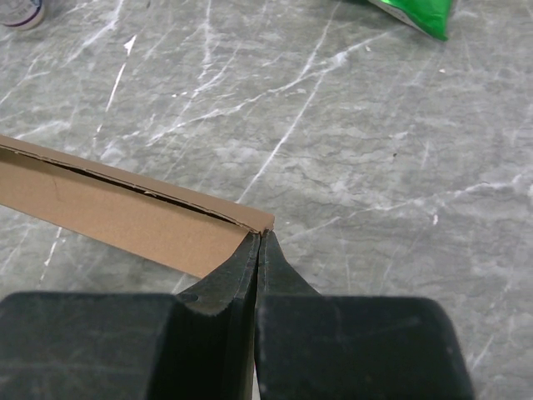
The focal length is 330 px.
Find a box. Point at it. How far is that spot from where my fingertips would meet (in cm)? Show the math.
Where the fingertips would meet: pixel (260, 239), depth ≈ 14.9 cm
Box: pixel (186, 229), depth ≈ 16.2 cm
Forward = object depth - fingertip depth = 16.2 - 14.9 = 1.3 cm
Right of the fingertips ≈ -3.8 cm
Down from the fingertips ≈ -0.3 cm
Total distance = √(forward² + right² + down²) = √(1.3² + (-3.8)² + (-0.3)²) = 4.0 cm
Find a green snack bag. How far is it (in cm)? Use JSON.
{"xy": [426, 16], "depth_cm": 30.6}
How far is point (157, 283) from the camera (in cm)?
28.8
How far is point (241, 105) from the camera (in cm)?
33.1
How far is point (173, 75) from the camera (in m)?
0.348
